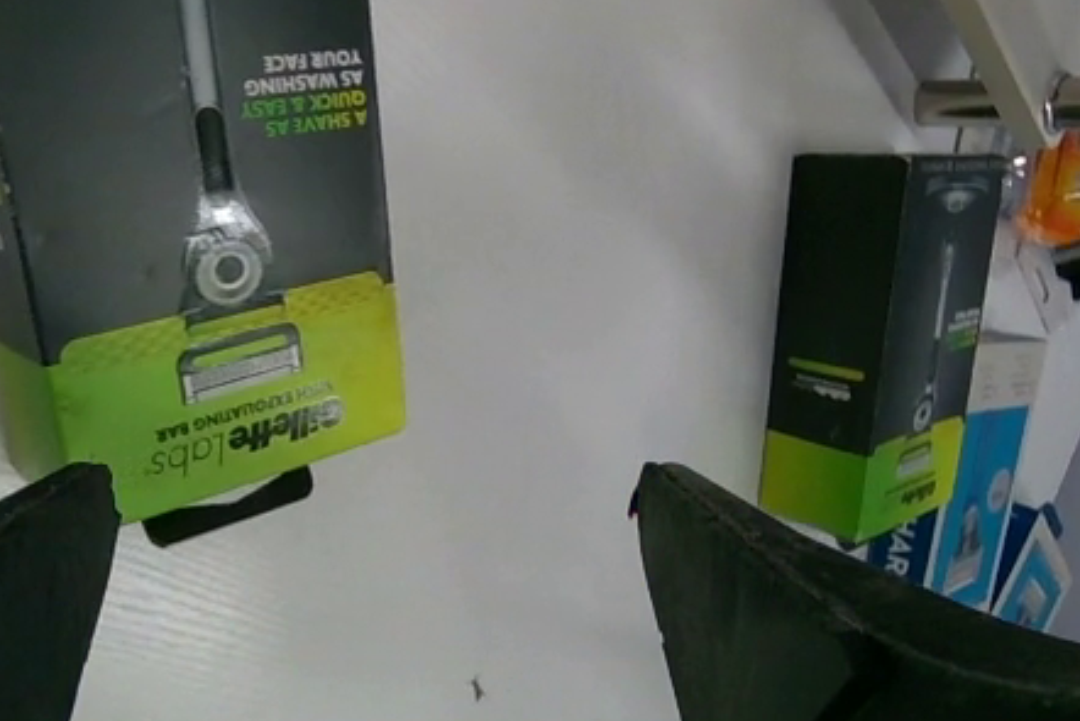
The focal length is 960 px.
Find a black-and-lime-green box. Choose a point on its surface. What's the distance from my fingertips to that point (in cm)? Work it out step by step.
Where the fingertips would meet: at (374, 484), depth ≈ 14.9 cm
Black-and-lime-green box: at (890, 233), depth ≈ 41.5 cm
Ahead = object depth - fingertip depth = 41.5 - 14.9 = 26.6 cm
Right of the fingertips ≈ 21.5 cm
Down from the fingertips ≈ -8.0 cm
Straight-line distance = √(ahead² + right² + down²) = √(26.6² + 21.5² + (-8.0)²) = 35.1 cm
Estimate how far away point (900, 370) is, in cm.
43.7
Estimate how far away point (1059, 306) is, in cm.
66.1
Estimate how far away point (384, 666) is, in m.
0.362
